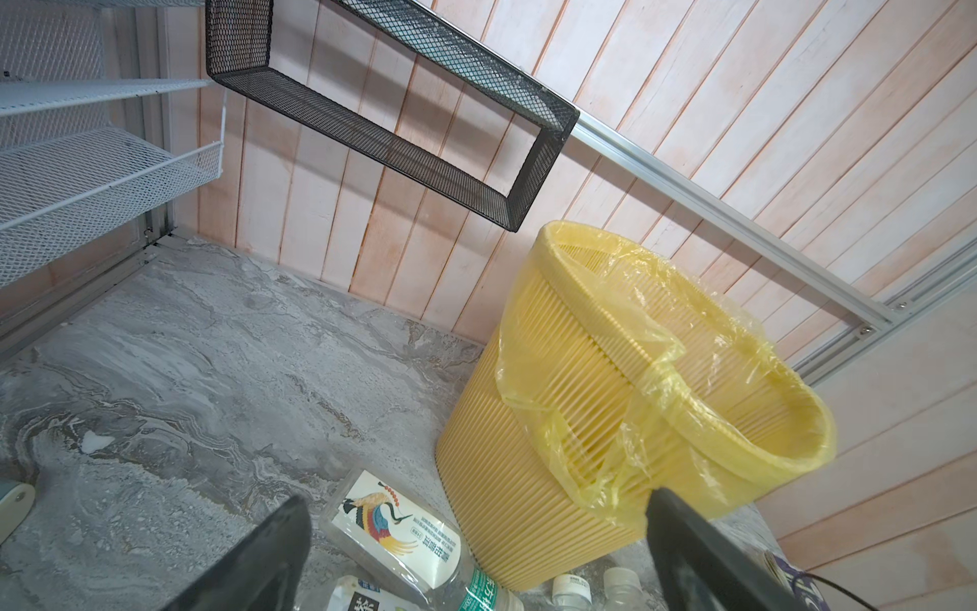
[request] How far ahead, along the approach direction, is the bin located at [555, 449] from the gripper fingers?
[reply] roughly 128mm
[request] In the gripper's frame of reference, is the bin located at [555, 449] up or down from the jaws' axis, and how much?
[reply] 114mm down
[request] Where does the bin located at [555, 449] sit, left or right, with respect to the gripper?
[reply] right
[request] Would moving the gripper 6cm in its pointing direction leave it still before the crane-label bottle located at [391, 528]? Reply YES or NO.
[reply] YES
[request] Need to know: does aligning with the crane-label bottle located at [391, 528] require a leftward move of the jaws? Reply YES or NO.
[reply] YES
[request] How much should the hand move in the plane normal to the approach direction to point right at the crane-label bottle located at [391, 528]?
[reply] 75mm left / 206mm down
